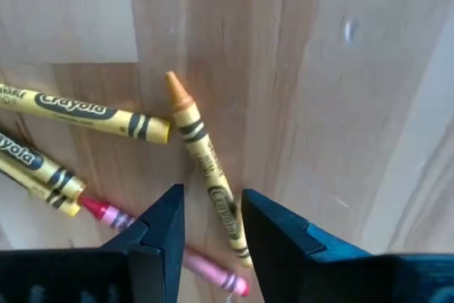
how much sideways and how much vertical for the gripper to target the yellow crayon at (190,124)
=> left 12 mm and up 31 mm
